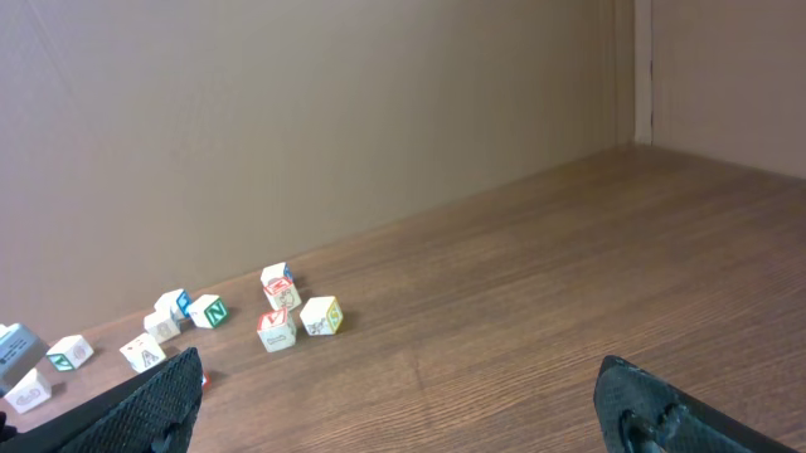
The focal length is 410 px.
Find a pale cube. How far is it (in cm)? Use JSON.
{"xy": [320, 315], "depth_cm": 42.4}
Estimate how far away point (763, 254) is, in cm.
37.2
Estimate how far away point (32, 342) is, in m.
0.24
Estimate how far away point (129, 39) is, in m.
0.49
